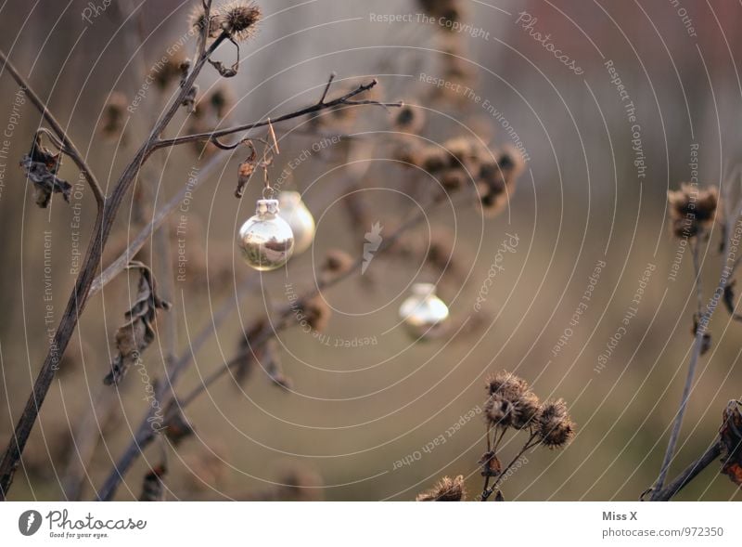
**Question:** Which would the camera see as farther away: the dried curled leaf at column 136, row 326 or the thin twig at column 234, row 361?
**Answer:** the thin twig

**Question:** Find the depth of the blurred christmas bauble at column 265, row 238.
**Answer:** 63.7 cm

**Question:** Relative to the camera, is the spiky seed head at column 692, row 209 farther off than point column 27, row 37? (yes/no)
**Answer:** no

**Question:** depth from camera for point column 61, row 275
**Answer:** 88.3 cm

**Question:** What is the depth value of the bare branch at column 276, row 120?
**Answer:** 58.3 cm

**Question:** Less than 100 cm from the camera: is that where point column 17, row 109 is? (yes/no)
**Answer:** yes

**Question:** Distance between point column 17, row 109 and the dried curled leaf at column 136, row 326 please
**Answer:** 23.8 cm

